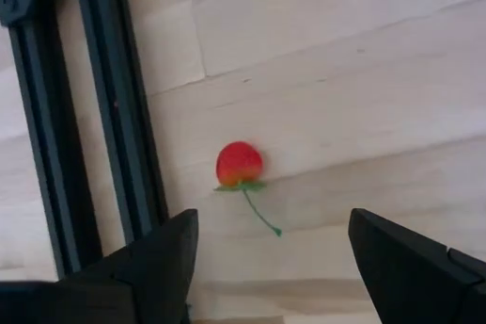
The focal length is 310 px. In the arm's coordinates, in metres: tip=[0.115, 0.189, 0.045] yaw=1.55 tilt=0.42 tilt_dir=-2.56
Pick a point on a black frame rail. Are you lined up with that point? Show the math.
Black frame rail: pixel (26, 15)
Where the gripper would land: (284, 205)
Offset right in the image ~ -0.152 m
Offset up in the image ~ 0.114 m
Image right, in the arm's axes = (cos(yaw), sin(yaw)) = (cos(1.55), sin(1.55)) = (0.021, 1.000)
Image up, in the arm's axes = (-sin(yaw), cos(yaw)) = (-1.000, 0.021)
Move = offset right * image right + offset up * image up = -0.152 * (0.021, 1.000) + 0.114 * (-1.000, 0.021) = (-0.117, -0.150) m
Goal = tip + move = (0.115, 0.189) + (-0.117, -0.150) = (-0.002, 0.039) m
Length of the move = sqrt((-0.117)**2 + (-0.150)**2) = 0.190 m
Lined up (within 0.02 m)? 0.190 >= 0.02, so no
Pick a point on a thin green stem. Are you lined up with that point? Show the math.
Thin green stem: pixel (277, 231)
Where the gripper would land: (284, 205)
Offset right in the image ~ -0.004 m
Offset up in the image ~ -0.014 m
Image right, in the arm's axes = (cos(yaw), sin(yaw)) = (cos(1.55), sin(1.55)) = (0.021, 1.000)
Image up, in the arm's axes = (-sin(yaw), cos(yaw)) = (-1.000, 0.021)
Move = offset right * image right + offset up * image up = -0.004 * (0.021, 1.000) + (-0.014) * (-1.000, 0.021) = (0.014, -0.004) m
Goal = tip + move = (0.115, 0.189) + (0.014, -0.004) = (0.129, 0.185) m
Length of the move = sqrt(0.014**2 + (-0.004)**2) = 0.015 m
Lined up (within 0.02 m)? 0.015 < 0.02, so yes
